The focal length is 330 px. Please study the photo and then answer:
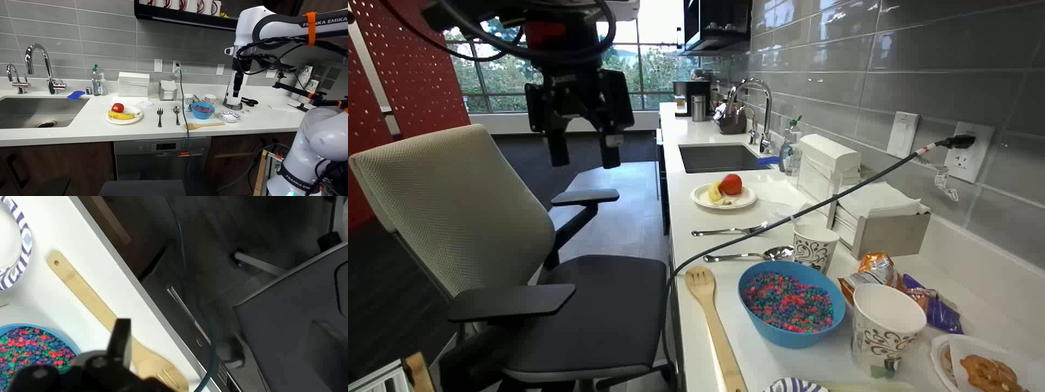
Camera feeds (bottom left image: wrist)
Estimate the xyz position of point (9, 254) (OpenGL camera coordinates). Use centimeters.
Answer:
(-22.9, 5.5, -44.5)

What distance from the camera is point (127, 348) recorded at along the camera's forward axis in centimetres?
13.6

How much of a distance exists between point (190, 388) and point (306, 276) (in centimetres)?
40.4

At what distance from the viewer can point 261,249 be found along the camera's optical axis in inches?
46.96

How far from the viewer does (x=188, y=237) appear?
119.5 centimetres

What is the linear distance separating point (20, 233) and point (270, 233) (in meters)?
0.935

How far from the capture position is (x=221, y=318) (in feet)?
4.161

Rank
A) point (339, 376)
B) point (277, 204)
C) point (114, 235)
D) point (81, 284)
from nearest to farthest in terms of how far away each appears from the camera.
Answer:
point (339, 376) < point (81, 284) < point (114, 235) < point (277, 204)

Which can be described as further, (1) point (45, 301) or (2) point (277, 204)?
(2) point (277, 204)

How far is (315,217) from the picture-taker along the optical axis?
115.3 cm

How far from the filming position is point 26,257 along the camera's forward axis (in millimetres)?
431

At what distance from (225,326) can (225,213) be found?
0.423 meters

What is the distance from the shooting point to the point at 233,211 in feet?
3.821

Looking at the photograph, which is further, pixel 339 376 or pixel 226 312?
pixel 226 312

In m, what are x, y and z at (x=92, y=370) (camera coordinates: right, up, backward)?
(-0.028, -0.026, -0.110)

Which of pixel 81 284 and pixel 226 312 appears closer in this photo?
pixel 81 284

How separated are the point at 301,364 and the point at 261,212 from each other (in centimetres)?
58.3

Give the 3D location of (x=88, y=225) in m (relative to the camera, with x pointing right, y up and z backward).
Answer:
(-0.114, 0.090, -0.431)

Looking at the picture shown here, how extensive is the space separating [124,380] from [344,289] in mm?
471

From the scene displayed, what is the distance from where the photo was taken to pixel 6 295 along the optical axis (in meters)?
0.466

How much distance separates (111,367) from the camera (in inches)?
4.42

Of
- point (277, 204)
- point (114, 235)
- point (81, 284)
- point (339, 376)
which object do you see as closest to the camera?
point (339, 376)

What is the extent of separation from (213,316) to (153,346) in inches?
31.92
